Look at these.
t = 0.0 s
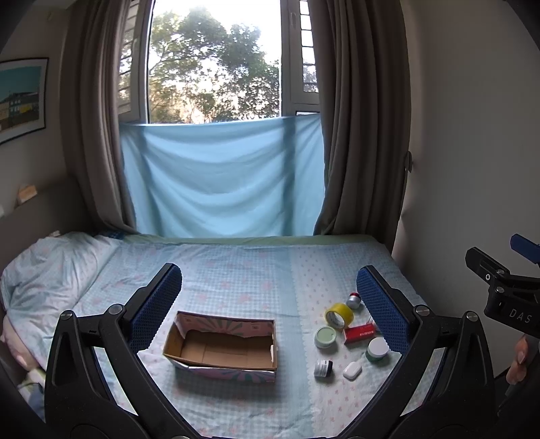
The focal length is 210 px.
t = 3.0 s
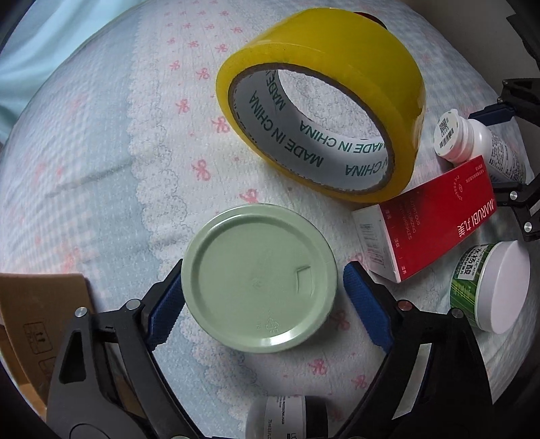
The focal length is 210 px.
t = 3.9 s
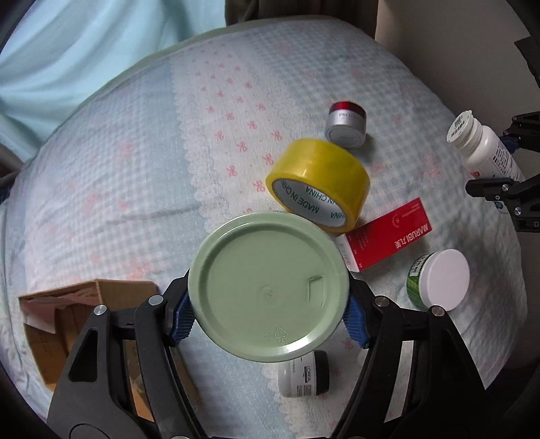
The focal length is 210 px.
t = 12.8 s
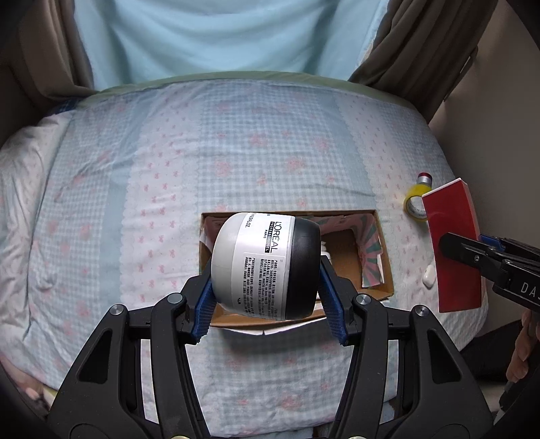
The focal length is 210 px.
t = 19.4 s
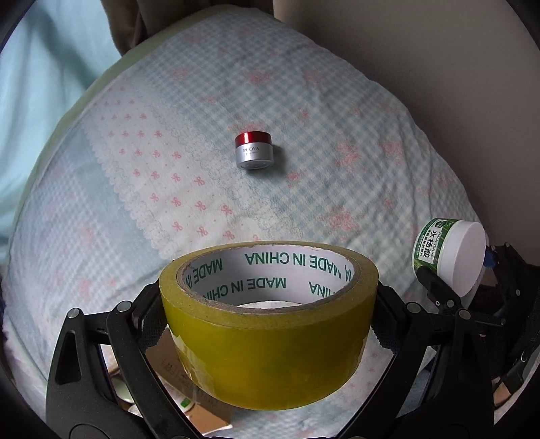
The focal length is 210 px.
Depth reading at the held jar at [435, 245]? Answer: 5.1 inches
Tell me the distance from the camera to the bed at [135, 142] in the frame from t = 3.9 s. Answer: 11.2 inches
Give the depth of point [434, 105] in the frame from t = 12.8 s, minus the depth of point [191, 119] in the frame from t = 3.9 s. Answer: 15.9 inches
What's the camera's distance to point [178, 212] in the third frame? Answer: 9.6 inches
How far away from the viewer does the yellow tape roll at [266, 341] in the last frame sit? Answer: 2.1 inches
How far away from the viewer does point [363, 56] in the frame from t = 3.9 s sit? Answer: 12.6 inches
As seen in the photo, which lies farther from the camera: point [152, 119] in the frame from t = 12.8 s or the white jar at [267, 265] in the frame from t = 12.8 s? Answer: point [152, 119] in the frame from t = 12.8 s
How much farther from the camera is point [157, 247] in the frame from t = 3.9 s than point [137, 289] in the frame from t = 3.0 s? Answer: 4.4 inches
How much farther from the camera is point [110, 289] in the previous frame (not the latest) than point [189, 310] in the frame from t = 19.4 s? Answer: 9.8 inches
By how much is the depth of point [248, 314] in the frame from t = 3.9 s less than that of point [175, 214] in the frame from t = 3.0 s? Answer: 2.1 inches
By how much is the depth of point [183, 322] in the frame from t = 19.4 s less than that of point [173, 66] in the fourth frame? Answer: 25.3 inches
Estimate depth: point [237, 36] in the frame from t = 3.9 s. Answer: 14.1 inches
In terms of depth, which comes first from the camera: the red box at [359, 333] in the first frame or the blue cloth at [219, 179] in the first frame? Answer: the red box
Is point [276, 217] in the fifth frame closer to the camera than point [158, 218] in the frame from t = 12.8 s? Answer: yes
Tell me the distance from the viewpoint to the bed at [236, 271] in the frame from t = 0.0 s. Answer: 34.5 inches
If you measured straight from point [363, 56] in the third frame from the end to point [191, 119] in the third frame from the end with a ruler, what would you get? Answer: 14.5 inches
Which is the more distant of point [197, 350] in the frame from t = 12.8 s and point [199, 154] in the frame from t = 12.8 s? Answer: point [199, 154] in the frame from t = 12.8 s
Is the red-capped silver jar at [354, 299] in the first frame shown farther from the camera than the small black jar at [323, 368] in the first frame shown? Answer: yes
